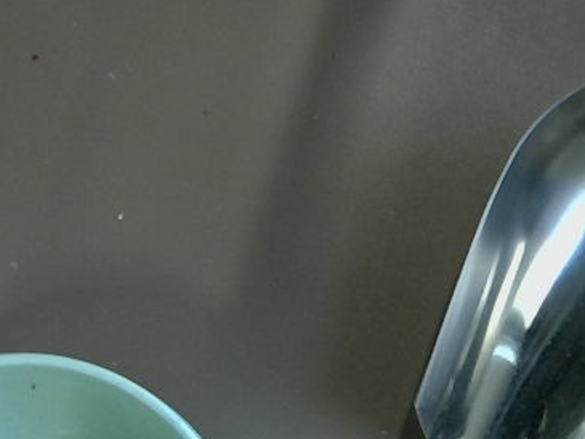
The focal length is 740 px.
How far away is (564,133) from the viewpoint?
0.225 metres

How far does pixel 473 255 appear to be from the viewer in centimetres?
22.6

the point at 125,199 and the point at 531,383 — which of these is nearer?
the point at 531,383

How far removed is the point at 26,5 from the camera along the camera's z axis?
11.38 inches

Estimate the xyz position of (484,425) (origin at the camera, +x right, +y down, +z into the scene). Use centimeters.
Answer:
(6.2, 6.7, 23.4)

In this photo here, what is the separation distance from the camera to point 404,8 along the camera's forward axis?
27.5 centimetres

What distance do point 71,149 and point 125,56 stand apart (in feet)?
0.131

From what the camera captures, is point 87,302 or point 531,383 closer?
point 531,383

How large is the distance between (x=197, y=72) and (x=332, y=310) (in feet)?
0.329

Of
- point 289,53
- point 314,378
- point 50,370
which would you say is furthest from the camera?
point 289,53

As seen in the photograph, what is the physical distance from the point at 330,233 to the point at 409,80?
0.204ft

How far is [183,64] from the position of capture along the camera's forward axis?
27.9 cm

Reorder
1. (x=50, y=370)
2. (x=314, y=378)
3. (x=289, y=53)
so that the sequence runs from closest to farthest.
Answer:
(x=50, y=370)
(x=314, y=378)
(x=289, y=53)

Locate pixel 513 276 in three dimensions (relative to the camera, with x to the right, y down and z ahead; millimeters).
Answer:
(69, 18, 229)

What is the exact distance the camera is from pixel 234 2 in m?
0.281

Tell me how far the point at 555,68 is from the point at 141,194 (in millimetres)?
155

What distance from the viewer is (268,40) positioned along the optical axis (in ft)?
0.911

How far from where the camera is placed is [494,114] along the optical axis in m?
0.265

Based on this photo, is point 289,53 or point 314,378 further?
point 289,53

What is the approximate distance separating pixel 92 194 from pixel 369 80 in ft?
0.358

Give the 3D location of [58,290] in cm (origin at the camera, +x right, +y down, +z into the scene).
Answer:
(-8.5, 2.6, 27.0)

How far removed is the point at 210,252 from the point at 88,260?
45mm

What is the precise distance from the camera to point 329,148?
0.882 feet
